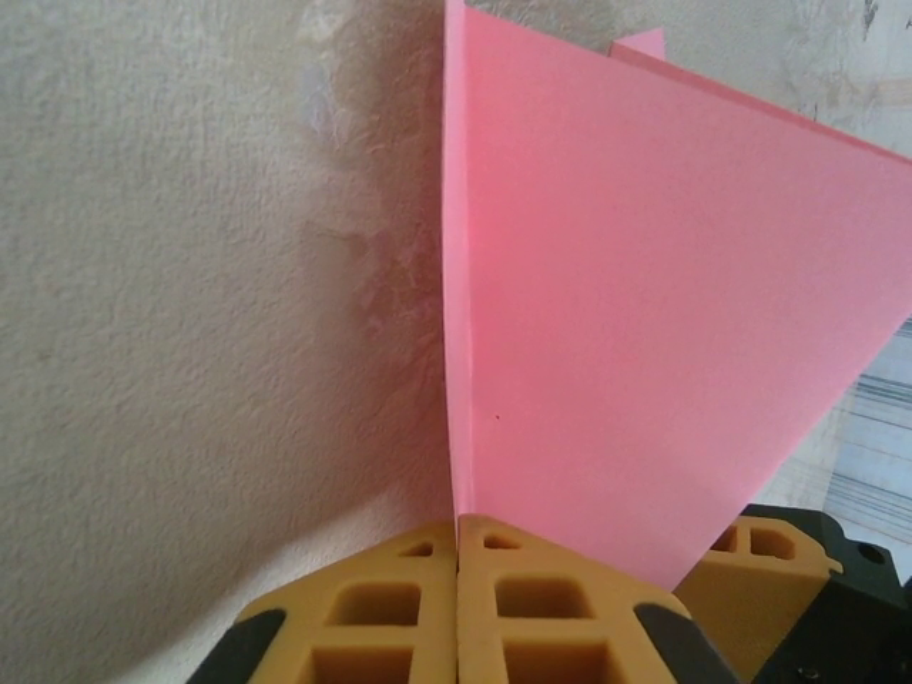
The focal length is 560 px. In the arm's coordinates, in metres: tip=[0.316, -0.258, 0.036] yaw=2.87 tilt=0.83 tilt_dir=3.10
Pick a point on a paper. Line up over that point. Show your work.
Paper: at (679, 257)
Spot straight below the gripper: (379, 496)
Gap right in the picture ≈ 0.056 m
Gap up in the picture ≈ 0.044 m
Picture right, in the arm's axes = (cos(yaw), sin(yaw)) = (cos(2.87), sin(2.87)) = (-0.963, 0.268)
Picture up, in the arm's axes = (-sin(yaw), cos(yaw)) = (-0.268, -0.963)
Move = gap right * picture right + gap up * picture up = 0.056 * (-0.963, 0.268) + 0.044 * (-0.268, -0.963) = (-0.066, -0.027) m
Goal = tip + move = (0.316, -0.258) + (-0.066, -0.027) = (0.250, -0.285) m
Distance to move = sqrt((-0.066)^2 + (-0.027)^2) = 0.071 m
Lined up before the move (within 0.02 m)? 0.071 >= 0.02, so no
